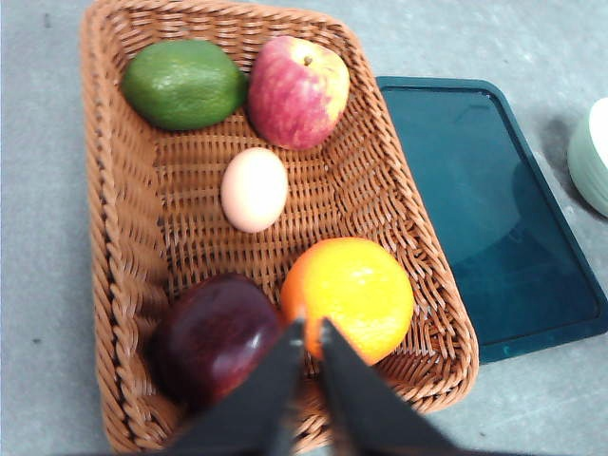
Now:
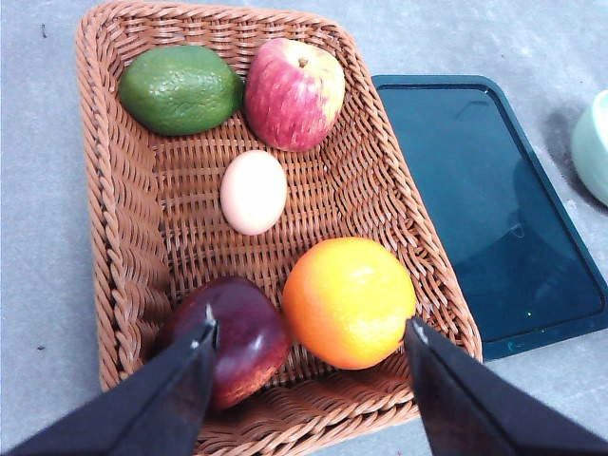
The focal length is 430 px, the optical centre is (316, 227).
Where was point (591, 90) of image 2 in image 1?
[591, 98]
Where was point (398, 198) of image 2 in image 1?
[399, 199]
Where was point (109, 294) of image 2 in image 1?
[107, 288]
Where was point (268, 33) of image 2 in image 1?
[273, 31]
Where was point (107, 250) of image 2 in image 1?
[107, 244]
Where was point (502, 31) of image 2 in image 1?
[505, 36]
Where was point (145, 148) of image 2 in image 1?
[147, 142]
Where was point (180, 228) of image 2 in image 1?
[180, 223]
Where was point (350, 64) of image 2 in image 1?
[354, 64]
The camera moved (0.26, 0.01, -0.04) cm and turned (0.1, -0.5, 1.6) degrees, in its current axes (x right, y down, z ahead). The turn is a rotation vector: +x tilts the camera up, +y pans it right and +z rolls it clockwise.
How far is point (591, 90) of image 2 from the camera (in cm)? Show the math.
In image 1: (591, 98)
Lens distortion: small
With the camera's turn undone = (591, 98) rotated by (-0.1, 0.5, -1.6) degrees = (592, 90)
Disparity in x = 592 - 591 = 1 px, too small to triangulate
Estimated depth ≈ 52.3 cm
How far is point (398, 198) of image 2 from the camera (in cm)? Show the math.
In image 1: (399, 199)
Lens distortion: small
With the camera's turn undone = (399, 199) rotated by (-0.1, 0.5, -1.6) degrees = (402, 197)
Disparity in x = 402 - 398 = 4 px, too small to triangulate
Estimated depth ≈ 29.2 cm
